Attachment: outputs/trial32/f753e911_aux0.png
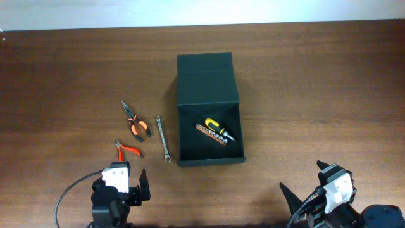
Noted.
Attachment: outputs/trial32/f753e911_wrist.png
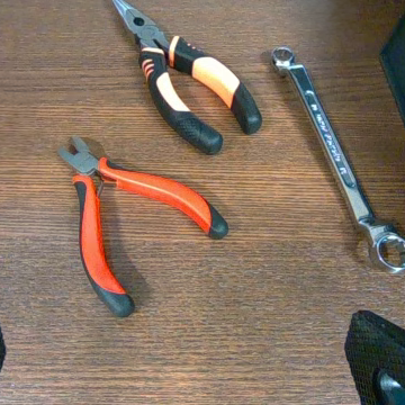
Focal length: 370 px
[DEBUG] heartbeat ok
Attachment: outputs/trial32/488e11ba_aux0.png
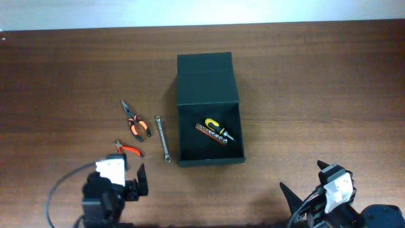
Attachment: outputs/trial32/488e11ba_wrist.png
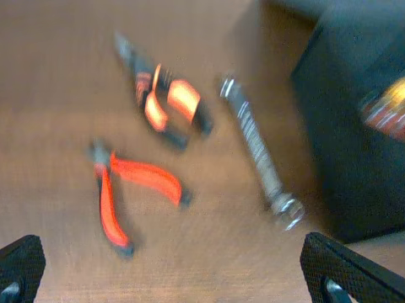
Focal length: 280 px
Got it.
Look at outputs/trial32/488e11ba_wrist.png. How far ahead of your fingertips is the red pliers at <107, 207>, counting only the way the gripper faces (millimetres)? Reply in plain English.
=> About 114 millimeters along the axis.
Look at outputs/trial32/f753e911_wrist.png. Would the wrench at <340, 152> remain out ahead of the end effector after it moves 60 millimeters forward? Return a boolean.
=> True
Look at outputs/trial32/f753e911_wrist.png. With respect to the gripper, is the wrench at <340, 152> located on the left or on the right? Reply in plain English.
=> Right, that's it.
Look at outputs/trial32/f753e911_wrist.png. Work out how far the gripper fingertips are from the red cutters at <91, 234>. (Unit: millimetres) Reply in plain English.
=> Something like 103 millimeters.
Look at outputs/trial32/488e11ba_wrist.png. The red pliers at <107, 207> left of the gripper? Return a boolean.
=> True
